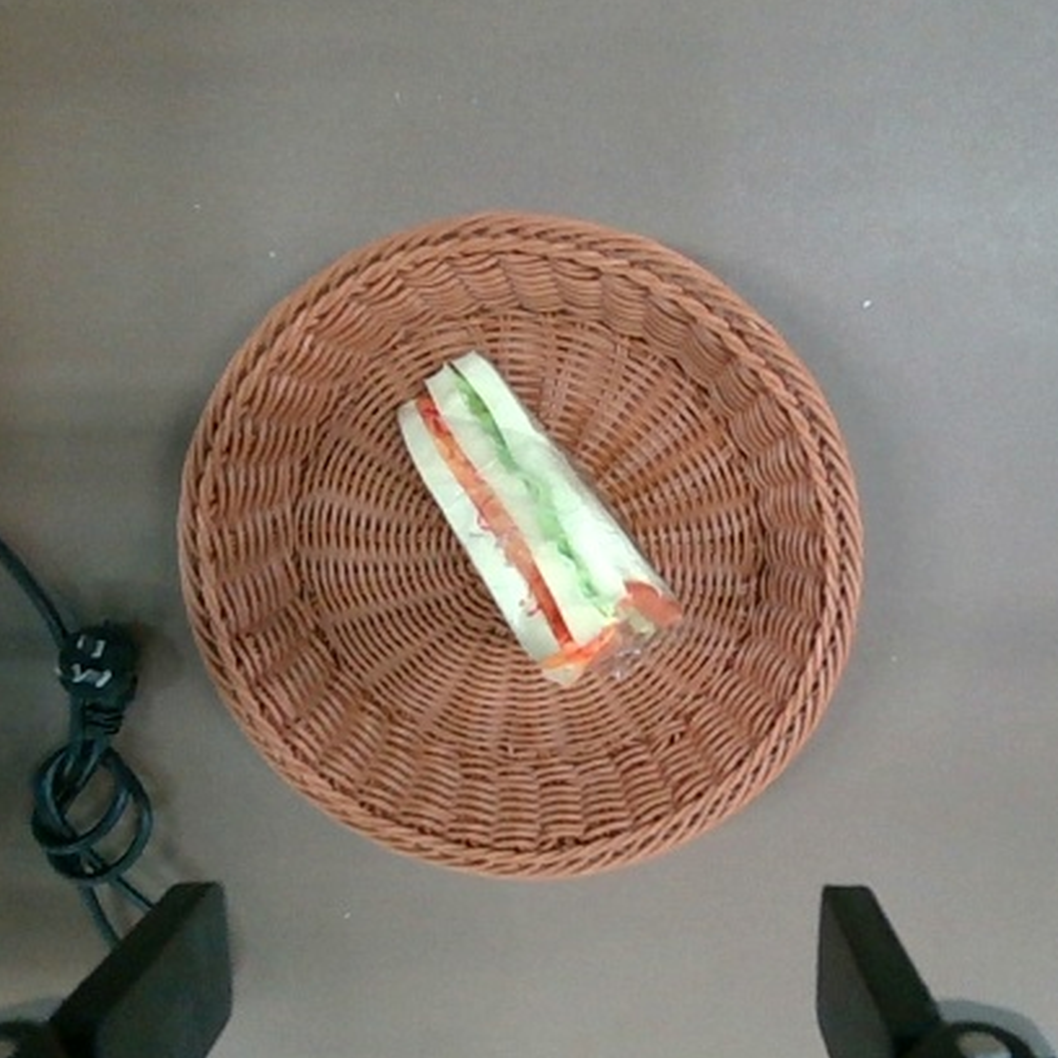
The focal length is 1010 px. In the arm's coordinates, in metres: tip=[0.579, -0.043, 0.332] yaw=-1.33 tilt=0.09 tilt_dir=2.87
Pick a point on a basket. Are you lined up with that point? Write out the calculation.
Basket: pixel (291, 646)
Spot straight below the gripper: (594, 584)
Error right in the image ~ -0.148 m
Error up in the image ~ -0.055 m
Image right, in the arm's axes = (cos(yaw), sin(yaw)) = (cos(-1.33), sin(-1.33)) = (0.238, -0.971)
Image up, in the arm's axes = (-sin(yaw), cos(yaw)) = (0.971, 0.238)
Move = error right * image right + error up * image up = -0.148 * (0.238, -0.971) + (-0.055) * (0.971, 0.238) = (-0.089, 0.131) m
Goal = tip + move = (0.579, -0.043) + (-0.089, 0.131) = (0.490, 0.088) m
Distance to move = sqrt((-0.089)**2 + 0.131**2) = 0.158 m
Lined up (within 0.02 m)? 0.158 >= 0.02, so no
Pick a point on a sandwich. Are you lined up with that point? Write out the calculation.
Sandwich: pixel (527, 522)
Spot straight below the gripper: (594, 584)
Error right in the image ~ -0.025 m
Error up in the image ~ 0.020 m
Image right, in the arm's axes = (cos(yaw), sin(yaw)) = (cos(-1.33), sin(-1.33)) = (0.238, -0.971)
Image up, in the arm's axes = (-sin(yaw), cos(yaw)) = (0.971, 0.238)
Move = error right * image right + error up * image up = -0.025 * (0.238, -0.971) + 0.020 * (0.971, 0.238) = (0.013, 0.029) m
Goal = tip + move = (0.579, -0.043) + (0.013, 0.029) = (0.592, -0.014) m
Distance to move = sqrt(0.013**2 + 0.029**2) = 0.032 m
Lined up (within 0.02 m)? 0.032 >= 0.02, so no
